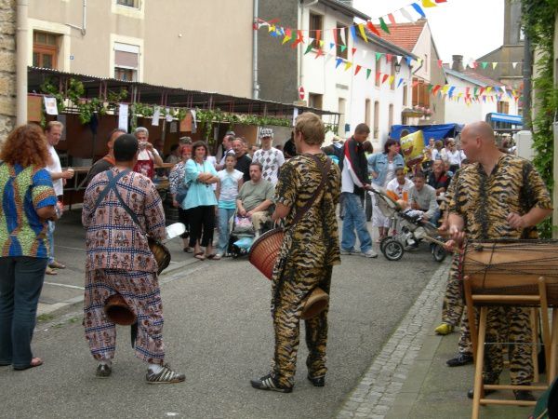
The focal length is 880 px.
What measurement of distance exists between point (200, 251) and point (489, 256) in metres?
8.81

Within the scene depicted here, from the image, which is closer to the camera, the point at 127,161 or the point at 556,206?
the point at 127,161

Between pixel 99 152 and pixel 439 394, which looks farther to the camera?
pixel 99 152

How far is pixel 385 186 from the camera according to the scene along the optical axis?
16.3 meters

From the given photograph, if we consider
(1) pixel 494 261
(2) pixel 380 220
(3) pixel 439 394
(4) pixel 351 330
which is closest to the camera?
(1) pixel 494 261

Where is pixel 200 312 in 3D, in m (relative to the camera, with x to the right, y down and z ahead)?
(-0.83, 1.08, 9.19)

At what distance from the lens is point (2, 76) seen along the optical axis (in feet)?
32.1

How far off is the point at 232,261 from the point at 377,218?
10.5ft

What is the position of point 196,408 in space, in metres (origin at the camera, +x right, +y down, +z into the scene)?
(-0.55, 1.33, 5.88)

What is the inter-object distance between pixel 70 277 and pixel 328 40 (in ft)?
81.5

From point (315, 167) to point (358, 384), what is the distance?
175cm

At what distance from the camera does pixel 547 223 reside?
395 inches

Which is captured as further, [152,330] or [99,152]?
[99,152]

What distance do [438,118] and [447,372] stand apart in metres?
51.8

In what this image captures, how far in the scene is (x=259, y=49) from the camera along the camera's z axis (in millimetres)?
33062

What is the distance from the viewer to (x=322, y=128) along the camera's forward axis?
20.5 feet

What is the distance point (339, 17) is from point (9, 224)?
98.9 ft

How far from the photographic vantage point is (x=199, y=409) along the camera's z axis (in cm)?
586

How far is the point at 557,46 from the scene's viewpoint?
9.89m

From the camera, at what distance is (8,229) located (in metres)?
6.59

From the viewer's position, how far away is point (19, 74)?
9.85 metres

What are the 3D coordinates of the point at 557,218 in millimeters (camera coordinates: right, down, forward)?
(3068, 97, 9641)

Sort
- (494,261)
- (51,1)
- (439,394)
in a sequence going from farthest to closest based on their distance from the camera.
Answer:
(51,1) > (439,394) > (494,261)
